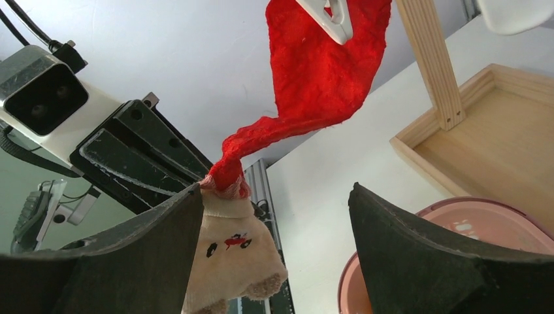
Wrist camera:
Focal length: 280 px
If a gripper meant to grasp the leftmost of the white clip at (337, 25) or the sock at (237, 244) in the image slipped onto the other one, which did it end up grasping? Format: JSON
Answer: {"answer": "the white clip"}
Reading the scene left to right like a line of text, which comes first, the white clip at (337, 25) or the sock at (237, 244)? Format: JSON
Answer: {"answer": "the sock"}
